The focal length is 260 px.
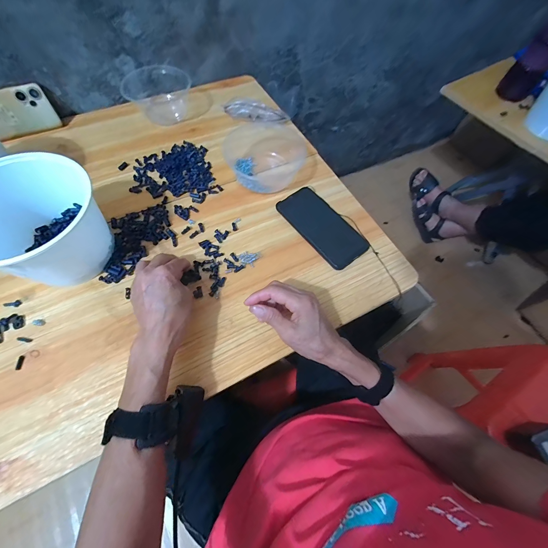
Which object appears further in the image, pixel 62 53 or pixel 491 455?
pixel 62 53

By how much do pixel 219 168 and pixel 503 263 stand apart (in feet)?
3.782

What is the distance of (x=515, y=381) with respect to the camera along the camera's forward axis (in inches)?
17.08

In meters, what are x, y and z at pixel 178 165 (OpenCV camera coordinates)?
(-0.183, -0.207, 0.496)

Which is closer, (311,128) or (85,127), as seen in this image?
(85,127)

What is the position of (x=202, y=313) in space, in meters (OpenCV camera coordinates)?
(-0.105, 0.059, 0.381)

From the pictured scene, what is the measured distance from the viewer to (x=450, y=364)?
787mm

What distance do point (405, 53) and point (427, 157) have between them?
475 mm

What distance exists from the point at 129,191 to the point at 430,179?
3.341 feet

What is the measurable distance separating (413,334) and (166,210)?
94.9cm

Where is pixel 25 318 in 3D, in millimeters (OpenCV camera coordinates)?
(-347, 61, 361)

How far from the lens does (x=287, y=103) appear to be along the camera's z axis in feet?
2.595

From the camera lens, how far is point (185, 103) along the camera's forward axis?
1.899 feet

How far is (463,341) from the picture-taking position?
3.089 feet

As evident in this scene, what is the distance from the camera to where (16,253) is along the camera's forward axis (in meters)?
0.375

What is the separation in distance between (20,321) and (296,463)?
41.5cm

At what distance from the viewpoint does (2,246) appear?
353 mm

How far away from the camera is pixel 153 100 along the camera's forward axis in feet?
1.861

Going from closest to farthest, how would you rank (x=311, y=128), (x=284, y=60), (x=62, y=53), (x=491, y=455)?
(x=491, y=455), (x=62, y=53), (x=284, y=60), (x=311, y=128)

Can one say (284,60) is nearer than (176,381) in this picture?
No

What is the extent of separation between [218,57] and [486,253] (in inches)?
44.73

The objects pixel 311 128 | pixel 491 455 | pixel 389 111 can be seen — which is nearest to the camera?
pixel 491 455

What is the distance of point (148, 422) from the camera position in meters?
0.243
